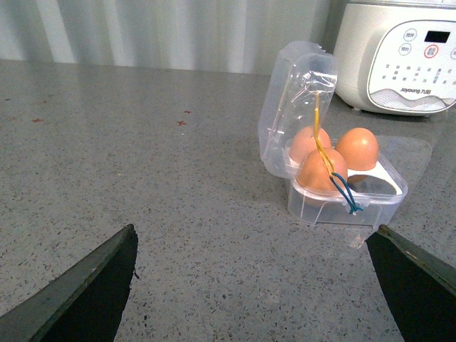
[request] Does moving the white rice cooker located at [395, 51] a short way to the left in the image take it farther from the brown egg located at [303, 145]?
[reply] no
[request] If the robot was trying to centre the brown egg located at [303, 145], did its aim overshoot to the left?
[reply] yes
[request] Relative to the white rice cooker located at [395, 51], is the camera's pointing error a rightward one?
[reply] no
